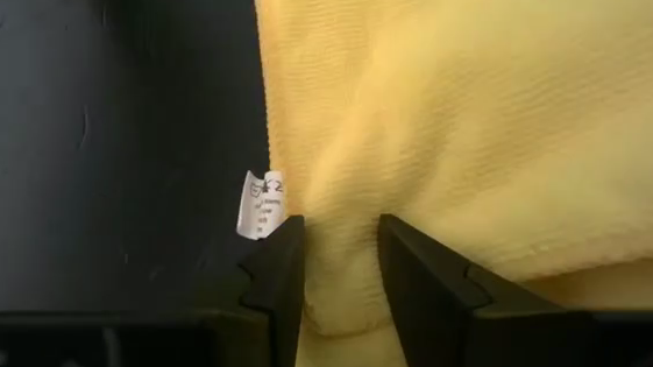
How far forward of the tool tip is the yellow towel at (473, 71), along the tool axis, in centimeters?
2.7 cm
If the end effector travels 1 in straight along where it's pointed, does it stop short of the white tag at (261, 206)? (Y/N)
N
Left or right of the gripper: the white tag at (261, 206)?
left
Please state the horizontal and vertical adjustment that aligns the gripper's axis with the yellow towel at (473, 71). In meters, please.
right 0.042 m / up 0.044 m
